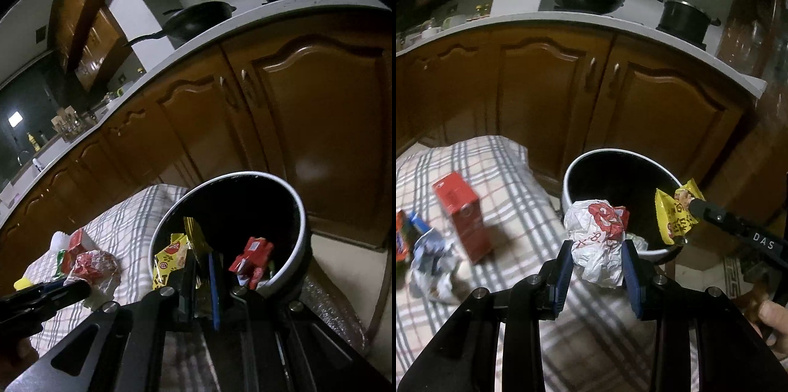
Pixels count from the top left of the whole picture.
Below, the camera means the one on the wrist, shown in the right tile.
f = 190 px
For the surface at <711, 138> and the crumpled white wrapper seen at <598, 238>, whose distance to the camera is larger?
The surface at <711, 138>.
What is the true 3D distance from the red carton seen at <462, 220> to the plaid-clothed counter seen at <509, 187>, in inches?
approx 4.6 in
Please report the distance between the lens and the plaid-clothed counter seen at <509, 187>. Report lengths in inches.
Estimated at 9.2 in.
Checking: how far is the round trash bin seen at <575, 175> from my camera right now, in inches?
I'd say 11.1 in.
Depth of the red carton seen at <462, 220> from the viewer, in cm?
12.2 cm, roughly.
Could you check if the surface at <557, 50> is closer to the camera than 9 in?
No
